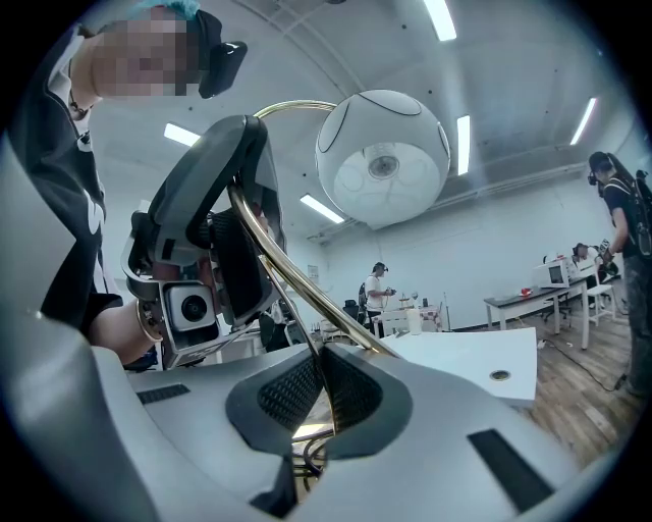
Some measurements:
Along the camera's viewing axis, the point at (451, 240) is 290 centimeters out.
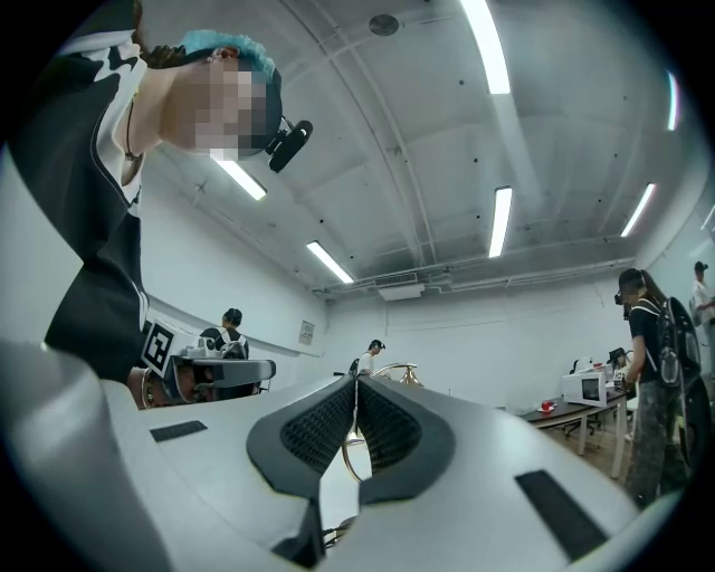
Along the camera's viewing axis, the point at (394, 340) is 359 centimeters out.
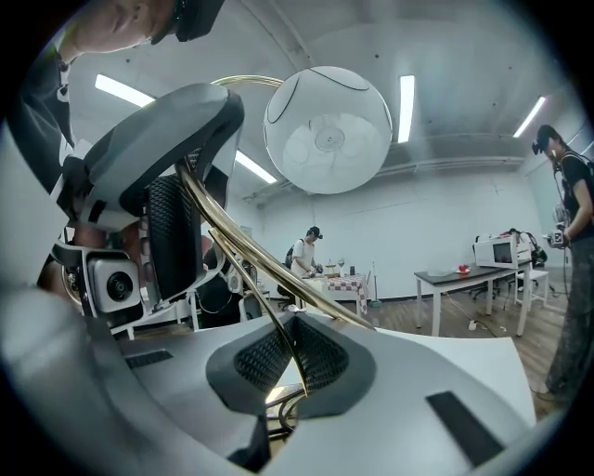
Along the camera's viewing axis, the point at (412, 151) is 241 centimeters out.
